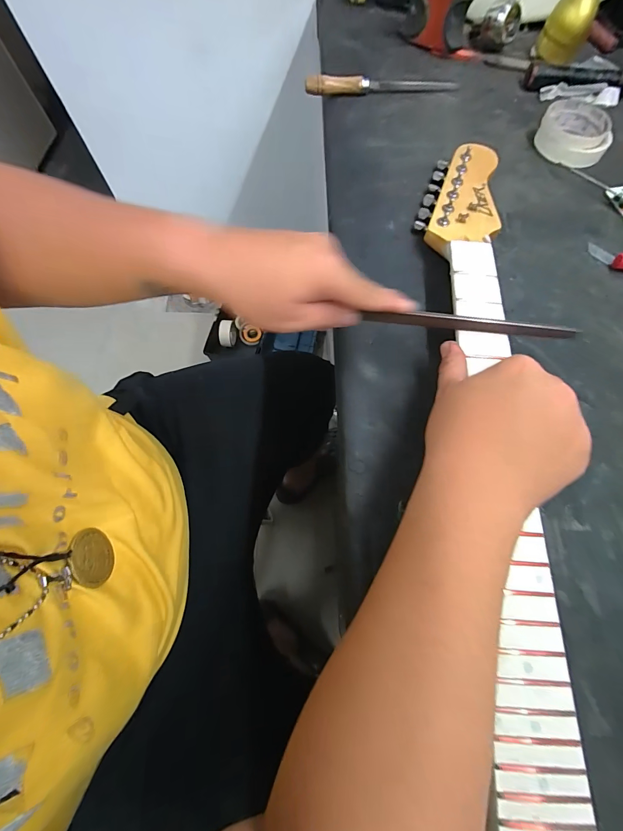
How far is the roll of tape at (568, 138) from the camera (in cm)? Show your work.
Endpoints: (533, 136), (613, 136)
Real size ≈ 10.9 cm
Size in pixels = 613 - 533 = 80 px
Focal length ≈ 320 px
Depth = focal length × real size / size in pixels = 320 × 10.9 / 80 = 43.6 cm
